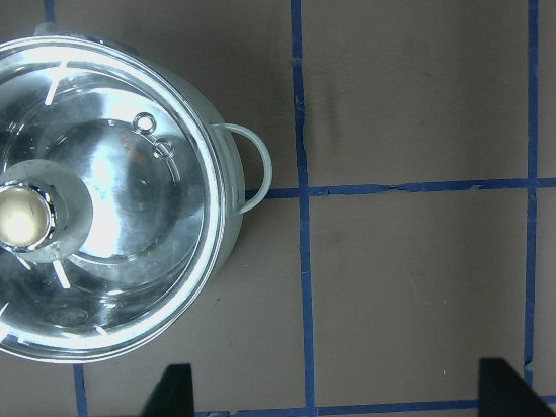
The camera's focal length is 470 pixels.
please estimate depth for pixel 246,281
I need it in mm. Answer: It's roughly 491 mm from the lens.
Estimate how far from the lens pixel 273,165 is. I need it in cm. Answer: It's about 47.5 cm away.
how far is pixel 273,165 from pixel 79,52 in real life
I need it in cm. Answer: ~20.4 cm
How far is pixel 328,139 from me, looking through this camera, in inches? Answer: It's roughly 18.5 in from the lens.
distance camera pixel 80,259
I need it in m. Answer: Depth: 0.445 m.
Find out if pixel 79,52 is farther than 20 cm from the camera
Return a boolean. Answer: True
